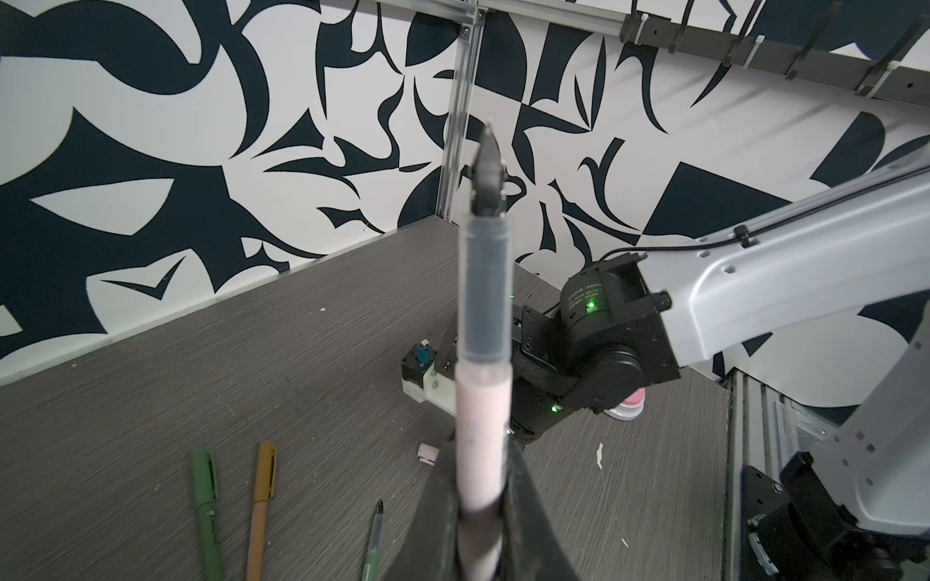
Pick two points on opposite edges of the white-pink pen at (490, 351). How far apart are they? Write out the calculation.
Physical size ≈ 1.0 cm
Endpoints: (457, 351), (510, 351)
Size in pixels = 510 - 457 = 53 px
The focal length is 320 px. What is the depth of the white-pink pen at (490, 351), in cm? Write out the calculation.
Distance from the camera = focal length * physical size / size in pixels = 320 * 1.0 / 53 = 6.0 cm
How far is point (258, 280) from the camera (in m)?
0.57
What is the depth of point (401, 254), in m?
0.69
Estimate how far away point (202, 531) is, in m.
0.29
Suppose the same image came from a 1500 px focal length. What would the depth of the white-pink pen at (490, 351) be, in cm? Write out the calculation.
Distance from the camera = focal length * physical size / size in pixels = 1500 * 1.0 / 53 = 28.3 cm
